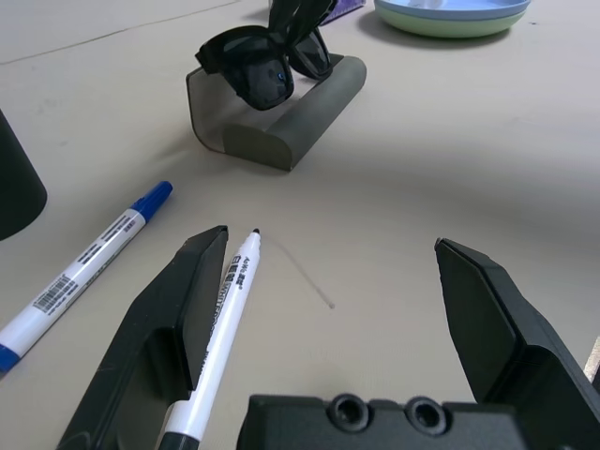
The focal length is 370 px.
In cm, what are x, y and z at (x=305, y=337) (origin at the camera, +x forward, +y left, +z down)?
(16.8, -0.5, 5.2)

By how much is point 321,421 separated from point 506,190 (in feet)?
0.754

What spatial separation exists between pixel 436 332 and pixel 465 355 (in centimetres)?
7.3

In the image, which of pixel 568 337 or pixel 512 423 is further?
pixel 568 337

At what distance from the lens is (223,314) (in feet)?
0.563

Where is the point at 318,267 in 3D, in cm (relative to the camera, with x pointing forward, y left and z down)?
(19.7, -1.2, 2.3)

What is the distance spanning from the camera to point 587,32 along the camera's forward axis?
0.436m

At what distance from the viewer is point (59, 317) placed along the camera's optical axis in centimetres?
18.4

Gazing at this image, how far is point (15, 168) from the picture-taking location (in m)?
0.218

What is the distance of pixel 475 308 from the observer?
3.71 inches

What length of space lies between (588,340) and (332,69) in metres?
0.262

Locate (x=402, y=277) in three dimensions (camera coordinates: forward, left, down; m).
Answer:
(0.190, -0.056, 0.027)

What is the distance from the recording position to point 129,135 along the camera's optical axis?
1.034 ft

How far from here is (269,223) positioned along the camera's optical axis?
0.223 metres

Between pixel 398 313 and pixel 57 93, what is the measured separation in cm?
41.6

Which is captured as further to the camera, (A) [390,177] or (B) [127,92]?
(B) [127,92]

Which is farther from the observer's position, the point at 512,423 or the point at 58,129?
the point at 58,129

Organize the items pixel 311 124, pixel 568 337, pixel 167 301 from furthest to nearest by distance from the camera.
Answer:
pixel 311 124, pixel 568 337, pixel 167 301

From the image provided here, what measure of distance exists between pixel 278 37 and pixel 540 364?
0.242 meters

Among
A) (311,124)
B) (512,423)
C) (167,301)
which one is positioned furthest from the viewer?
(311,124)

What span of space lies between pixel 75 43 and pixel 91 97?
216 mm

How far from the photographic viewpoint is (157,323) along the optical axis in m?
0.077

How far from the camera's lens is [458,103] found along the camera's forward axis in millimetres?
323
